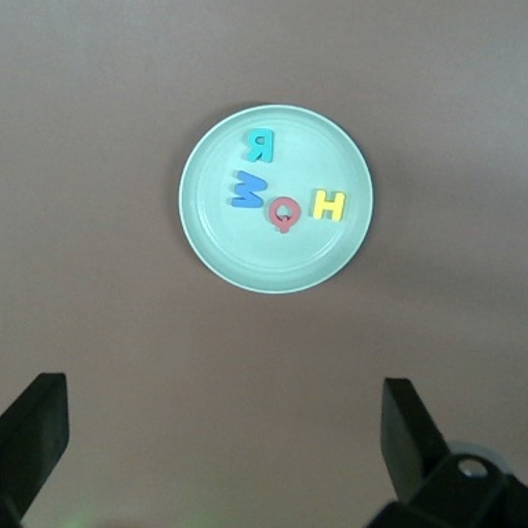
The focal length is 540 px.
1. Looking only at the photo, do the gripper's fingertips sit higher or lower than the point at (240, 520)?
Higher.
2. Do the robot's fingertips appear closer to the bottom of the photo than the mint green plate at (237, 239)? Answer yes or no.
Yes.
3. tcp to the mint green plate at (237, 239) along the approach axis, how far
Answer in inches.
16.6 inches.
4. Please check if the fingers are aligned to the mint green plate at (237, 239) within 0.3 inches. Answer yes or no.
No.
